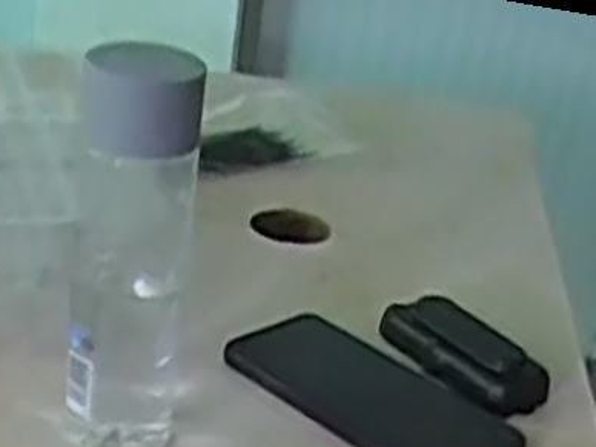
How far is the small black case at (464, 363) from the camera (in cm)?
70.8
